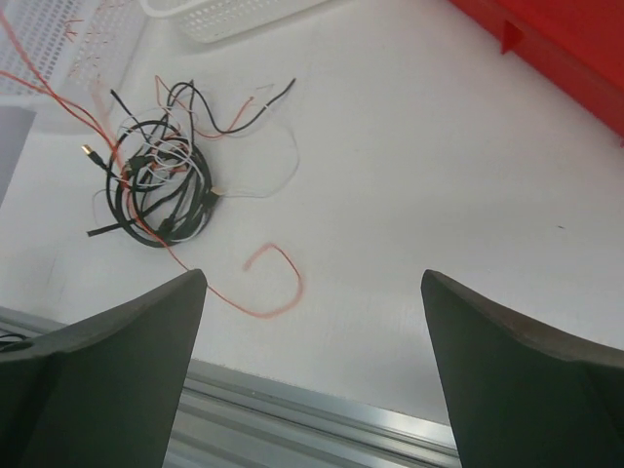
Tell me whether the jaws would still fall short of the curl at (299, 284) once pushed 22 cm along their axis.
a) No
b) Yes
a)
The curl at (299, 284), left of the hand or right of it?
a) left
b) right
a)
